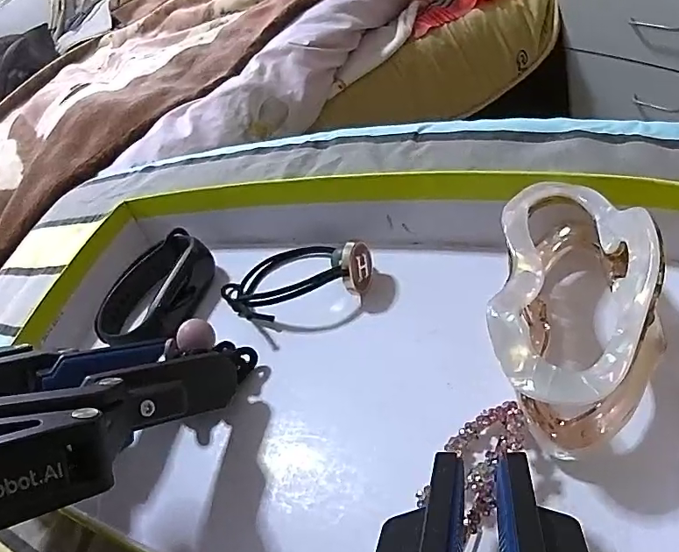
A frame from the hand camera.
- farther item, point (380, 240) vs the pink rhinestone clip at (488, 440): point (380, 240)
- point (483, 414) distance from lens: 14.6 centimetres
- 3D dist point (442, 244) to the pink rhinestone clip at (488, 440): 9.1 centimetres
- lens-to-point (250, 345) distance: 20.6 centimetres
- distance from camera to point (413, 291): 19.7 centimetres
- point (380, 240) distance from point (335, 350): 5.5 centimetres
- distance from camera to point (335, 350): 18.9 centimetres
